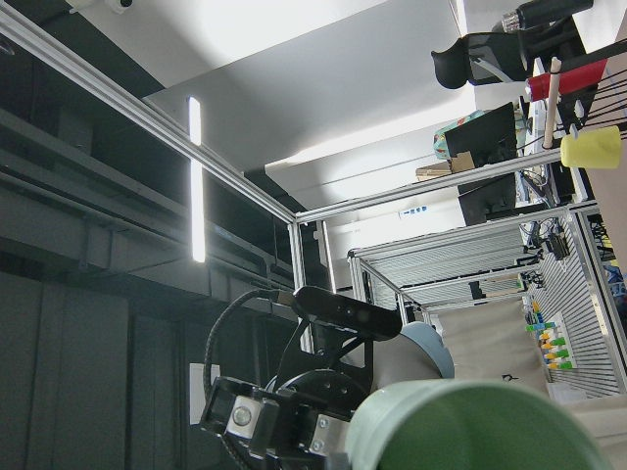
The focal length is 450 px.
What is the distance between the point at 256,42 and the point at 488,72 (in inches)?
64.37

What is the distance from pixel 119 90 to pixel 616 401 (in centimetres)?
178.2

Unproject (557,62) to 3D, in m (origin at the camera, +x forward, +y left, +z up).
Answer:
(0.687, -0.372, 0.262)

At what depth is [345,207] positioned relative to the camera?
1.521 m

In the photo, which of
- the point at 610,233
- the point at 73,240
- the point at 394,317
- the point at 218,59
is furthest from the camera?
the point at 218,59

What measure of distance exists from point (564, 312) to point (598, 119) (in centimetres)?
156.8

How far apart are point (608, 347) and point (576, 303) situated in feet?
1.304

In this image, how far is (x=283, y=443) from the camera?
223mm

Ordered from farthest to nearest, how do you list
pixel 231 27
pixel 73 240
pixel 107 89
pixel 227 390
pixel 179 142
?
pixel 231 27
pixel 73 240
pixel 179 142
pixel 107 89
pixel 227 390

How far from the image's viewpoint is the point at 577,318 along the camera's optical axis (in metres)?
2.060

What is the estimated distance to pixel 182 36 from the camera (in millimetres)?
3196

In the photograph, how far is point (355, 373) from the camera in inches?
14.05

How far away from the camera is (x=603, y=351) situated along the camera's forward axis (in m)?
1.727

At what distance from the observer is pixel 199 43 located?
3.263 m

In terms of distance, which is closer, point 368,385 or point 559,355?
point 368,385

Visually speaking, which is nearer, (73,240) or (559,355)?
(559,355)

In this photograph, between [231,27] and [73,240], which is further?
[231,27]

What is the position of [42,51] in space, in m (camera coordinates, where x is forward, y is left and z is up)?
(0.684, 0.412, 0.277)

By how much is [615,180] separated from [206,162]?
0.987 metres

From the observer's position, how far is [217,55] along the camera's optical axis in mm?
3384

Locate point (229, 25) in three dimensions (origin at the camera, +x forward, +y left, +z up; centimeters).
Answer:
(313.8, 58.4, 144.3)

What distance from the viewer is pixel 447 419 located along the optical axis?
219 millimetres

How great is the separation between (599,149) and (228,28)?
9.584 ft
